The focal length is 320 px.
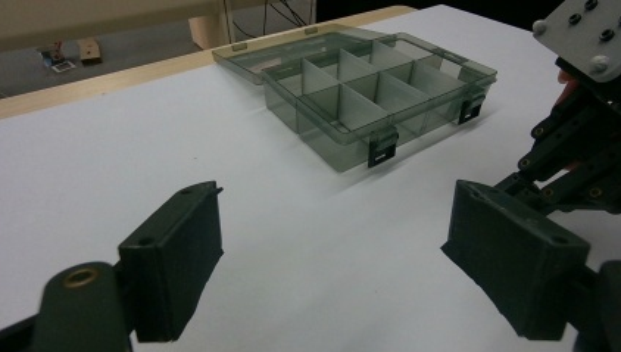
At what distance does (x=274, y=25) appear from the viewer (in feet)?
7.301

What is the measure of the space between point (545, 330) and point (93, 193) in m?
0.276

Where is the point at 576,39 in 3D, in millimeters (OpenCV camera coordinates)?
(120, -62, 144)

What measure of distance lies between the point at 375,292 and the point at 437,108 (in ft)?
0.575

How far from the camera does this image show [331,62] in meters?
0.345

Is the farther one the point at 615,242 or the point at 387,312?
the point at 615,242

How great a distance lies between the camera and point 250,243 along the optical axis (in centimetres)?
21.1

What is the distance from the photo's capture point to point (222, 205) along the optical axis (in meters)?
0.235

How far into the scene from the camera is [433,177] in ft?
0.859

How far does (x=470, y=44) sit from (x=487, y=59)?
0.167 feet

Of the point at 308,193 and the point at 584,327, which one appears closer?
the point at 584,327

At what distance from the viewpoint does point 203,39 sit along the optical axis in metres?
1.948

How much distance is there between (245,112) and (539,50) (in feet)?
1.443

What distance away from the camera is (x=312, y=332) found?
17.1 centimetres

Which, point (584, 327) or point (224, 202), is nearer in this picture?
point (584, 327)

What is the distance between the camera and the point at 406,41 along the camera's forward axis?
0.380 m

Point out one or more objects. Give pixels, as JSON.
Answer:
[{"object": "box", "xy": [367, 89]}]

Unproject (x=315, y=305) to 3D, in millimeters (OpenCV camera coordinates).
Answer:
(3, 74, 181)
